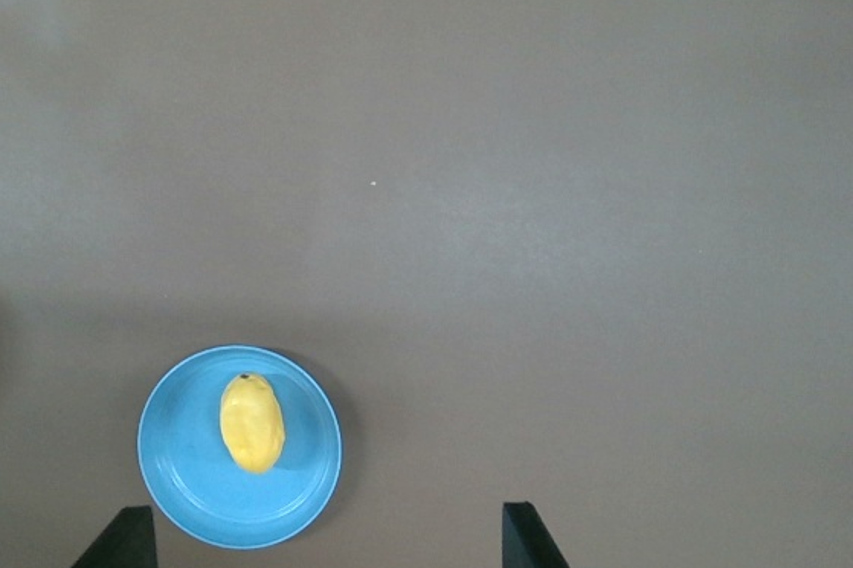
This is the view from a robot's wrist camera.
The potato at (x=252, y=425), relative to the gripper: left side or right side?
left
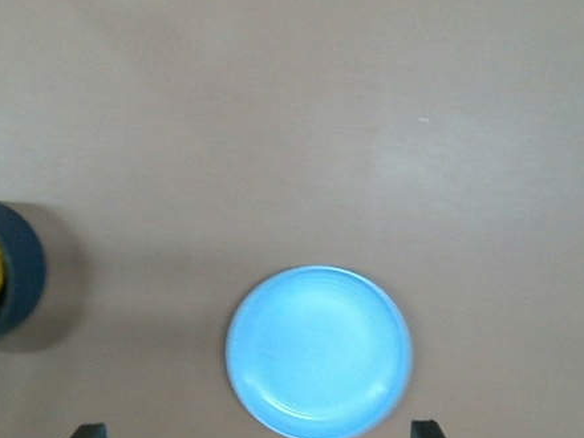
The blue plate at (x=320, y=352), relative to the gripper: left side or right side?
right
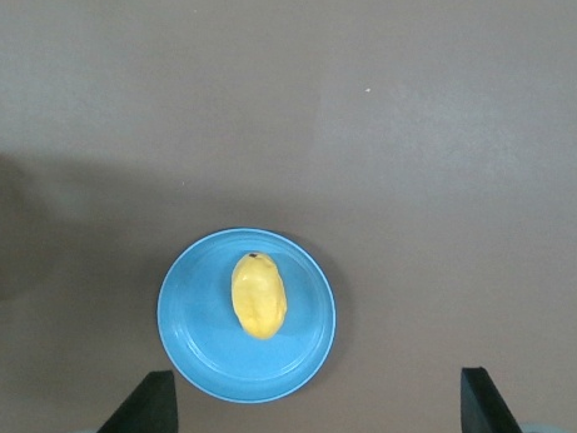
The potato at (x=258, y=295), relative to the gripper: left side or right side?
left
